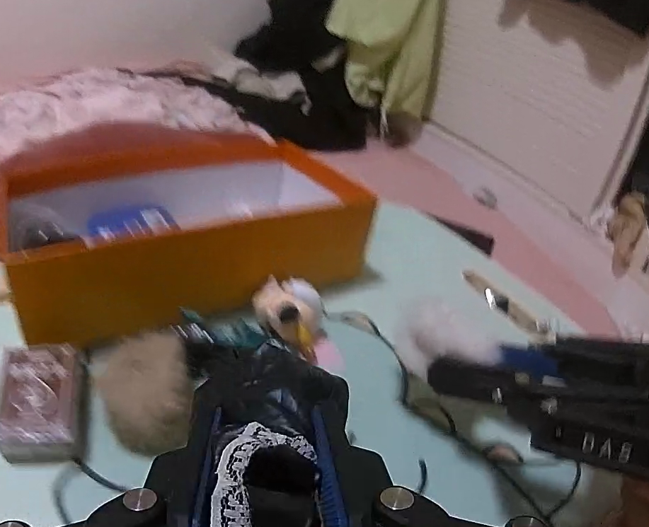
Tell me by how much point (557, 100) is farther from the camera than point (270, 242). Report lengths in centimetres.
60.0cm
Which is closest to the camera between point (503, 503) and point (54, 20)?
Point (503, 503)
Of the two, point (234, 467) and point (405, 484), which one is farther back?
Point (405, 484)
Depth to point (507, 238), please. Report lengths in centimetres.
93.1cm
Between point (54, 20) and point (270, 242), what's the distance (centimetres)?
119.4cm
